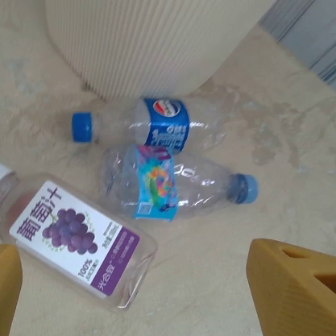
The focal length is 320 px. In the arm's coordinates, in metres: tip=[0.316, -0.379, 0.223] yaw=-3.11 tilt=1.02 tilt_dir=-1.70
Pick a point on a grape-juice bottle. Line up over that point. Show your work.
Grape-juice bottle: pixel (68, 231)
Going straight down, the gripper lands at: (70, 303)
Gap right in the image ≈ -0.010 m
Gap up in the image ≈ 0.049 m
Image right, in the arm's axes = (cos(yaw), sin(yaw)) = (cos(-3.11), sin(-3.11)) = (-1.000, -0.032)
Image up, in the arm's axes = (-sin(yaw), cos(yaw)) = (0.032, -1.000)
Move = gap right · image right + gap up · image up = -0.010 · (-1.000, -0.032) + 0.049 · (0.032, -1.000) = (0.012, -0.049) m
Target = tip + move = (0.316, -0.379) + (0.012, -0.049) = (0.328, -0.428) m
Length of the move = √(0.012² + (-0.049)²) = 0.050 m
Lined up to begin with (within 0.02 m)? 0.050 ≥ 0.02, so no
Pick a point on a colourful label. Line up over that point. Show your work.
Colourful label: pixel (172, 185)
Going straight down, the gripper lands at: (70, 303)
Gap right in the image ≈ 0.077 m
Gap up in the image ≈ 0.094 m
Image right, in the arm's axes = (cos(yaw), sin(yaw)) = (cos(-3.11), sin(-3.11)) = (-1.000, -0.032)
Image up, in the arm's axes = (-sin(yaw), cos(yaw)) = (0.032, -1.000)
Move = gap right · image right + gap up · image up = 0.077 · (-1.000, -0.032) + 0.094 · (0.032, -1.000) = (-0.074, -0.096) m
Target = tip + move = (0.316, -0.379) + (-0.074, -0.096) = (0.242, -0.475) m
Length of the move = √((-0.074)² + (-0.096)²) = 0.121 m
Lined up to begin with (within 0.02 m)? 0.121 ≥ 0.02, so no
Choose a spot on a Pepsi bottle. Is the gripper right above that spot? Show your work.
Pepsi bottle: pixel (158, 122)
Going straight down, the gripper lands at: (70, 303)
Gap right in the image ≈ 0.063 m
Gap up in the image ≈ 0.154 m
Image right, in the arm's axes = (cos(yaw), sin(yaw)) = (cos(-3.11), sin(-3.11)) = (-1.000, -0.032)
Image up, in the arm's axes = (-sin(yaw), cos(yaw)) = (0.032, -1.000)
Move = gap right · image right + gap up · image up = 0.063 · (-1.000, -0.032) + 0.154 · (0.032, -1.000) = (-0.058, -0.156) m
Target = tip + move = (0.316, -0.379) + (-0.058, -0.156) = (0.258, -0.535) m
Length of the move = √((-0.058)² + (-0.156)²) = 0.166 m
Lined up (within 0.02 m)? 0.166 ≥ 0.02, so no
